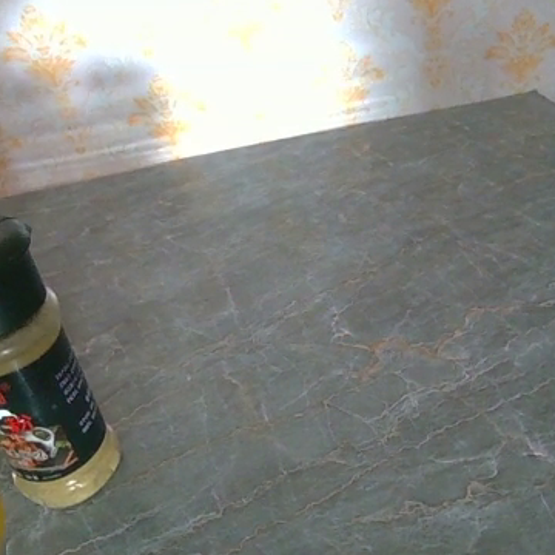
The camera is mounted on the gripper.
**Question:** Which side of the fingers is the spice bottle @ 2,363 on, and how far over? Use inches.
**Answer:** 3.7 in left.

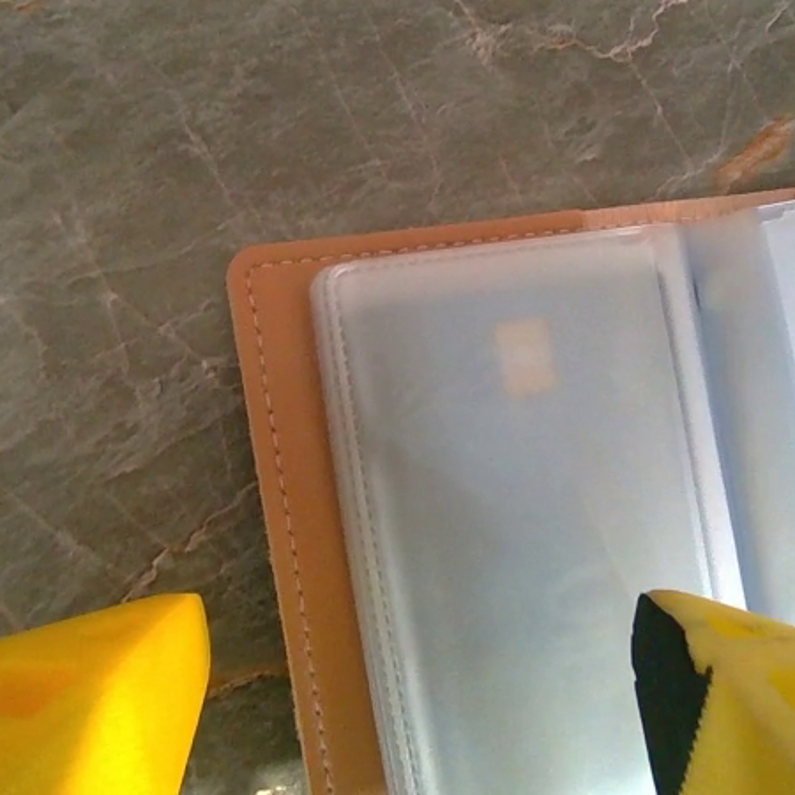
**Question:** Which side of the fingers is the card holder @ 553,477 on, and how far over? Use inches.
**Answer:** 0.8 in right.

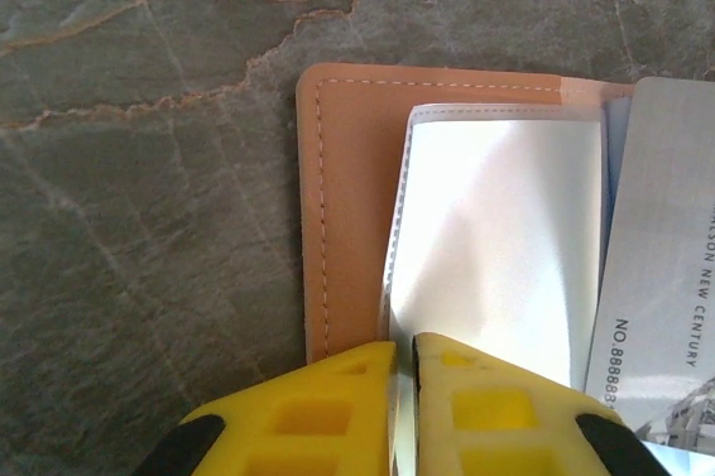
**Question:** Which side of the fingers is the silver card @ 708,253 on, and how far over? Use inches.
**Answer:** 2.7 in right.

